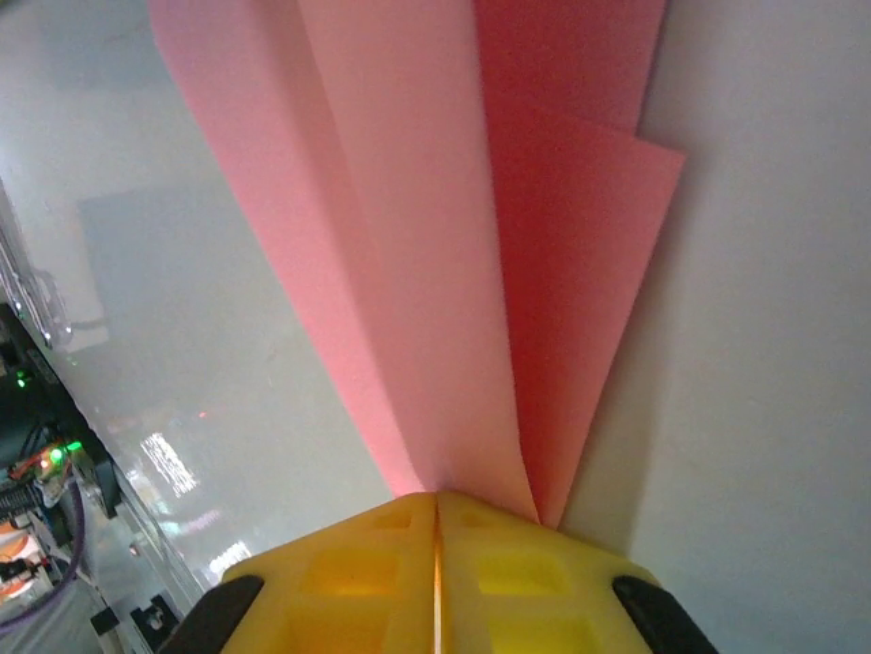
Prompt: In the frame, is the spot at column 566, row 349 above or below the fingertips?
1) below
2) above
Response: 2)

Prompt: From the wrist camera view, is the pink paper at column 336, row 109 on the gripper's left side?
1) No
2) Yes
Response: 2)

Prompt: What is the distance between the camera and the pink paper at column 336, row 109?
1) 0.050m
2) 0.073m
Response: 2)

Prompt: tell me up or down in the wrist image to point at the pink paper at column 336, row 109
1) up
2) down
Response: 1)

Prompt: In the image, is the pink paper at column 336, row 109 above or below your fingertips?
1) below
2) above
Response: 2)

